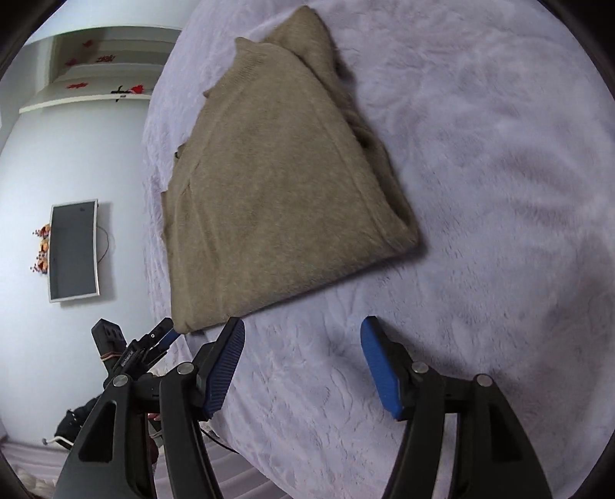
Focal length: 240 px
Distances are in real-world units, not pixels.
> Compute the norm of the vector from point (201, 86) to point (138, 253). Roughly is fine. Tell me briefly.
Straight-line distance, point (201, 86) to point (138, 253): 170 cm.
> How far does the camera sit from point (445, 245)? Roughly is fine. Use a full sentence.
In this image, the depth of point (445, 245) is roughly 10 cm.
> How far back from the lens is point (201, 86)? Roughly is fine. Tell me briefly.
Looking through the camera, point (201, 86) is about 32 cm away.
> In terms of distance to the camera, which is greater: point (161, 255) or point (211, 124)? Use a full sentence.
Seen from the camera, of point (161, 255) and point (211, 124) the further one is point (161, 255).
> Report the point-to-point distance between point (445, 245) and point (211, 124). Roughly is fine. Tell me briefly.
Point (445, 245) and point (211, 124) sit about 27 cm from each other.
> What is the depth value of point (476, 251)? Roughly is fine. Tell me briefly.
The camera sees point (476, 251) at a depth of 9 cm.
> Who's closer to the camera, point (138, 253) or point (366, 263)? Use a full sentence.
The nearer to the camera, of point (138, 253) and point (366, 263), is point (366, 263).
> Calculate the distance from point (476, 251) to point (161, 255). Roughly is fine. Use a full sentence.
In the real scene, point (476, 251) and point (161, 255) are separated by 57 cm, point to point.
